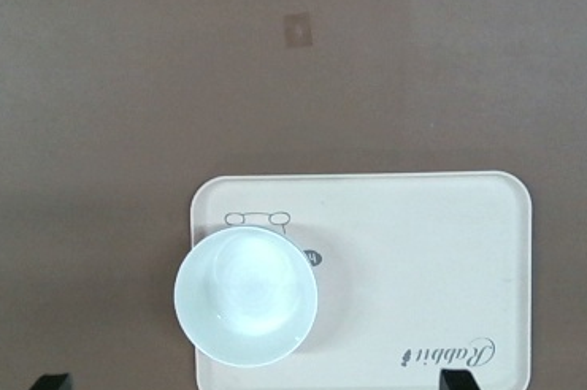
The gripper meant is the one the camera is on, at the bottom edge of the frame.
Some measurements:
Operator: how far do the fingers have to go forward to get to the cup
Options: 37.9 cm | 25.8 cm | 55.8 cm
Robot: 37.9 cm
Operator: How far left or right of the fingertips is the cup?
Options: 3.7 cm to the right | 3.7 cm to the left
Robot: 3.7 cm to the left
